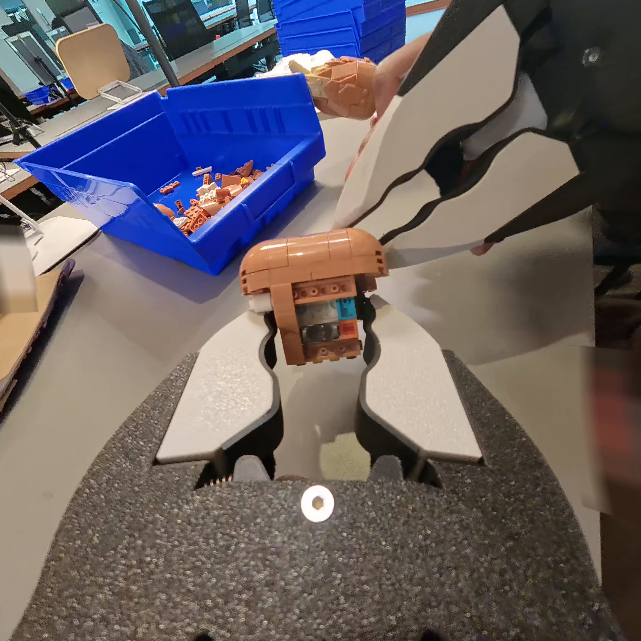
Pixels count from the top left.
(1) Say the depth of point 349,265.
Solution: Maybe 10.3 centimetres.
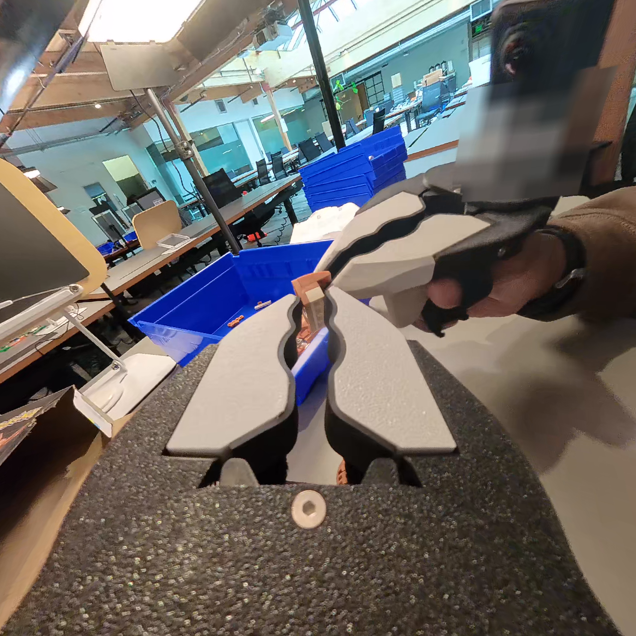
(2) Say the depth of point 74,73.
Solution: Maybe 441.5 centimetres.
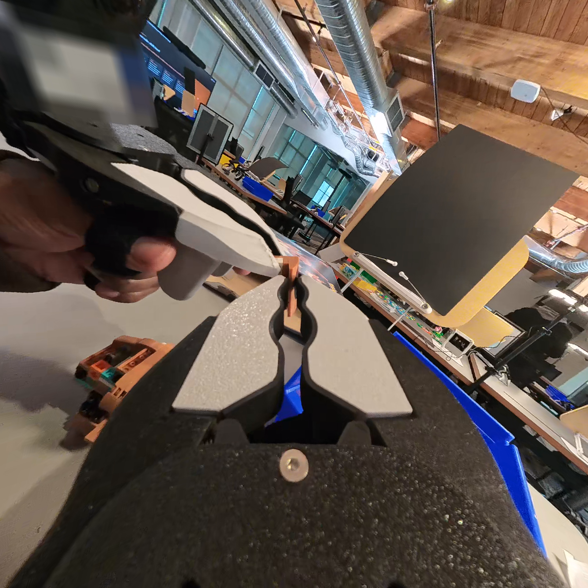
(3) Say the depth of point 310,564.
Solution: Maybe 3.8 centimetres.
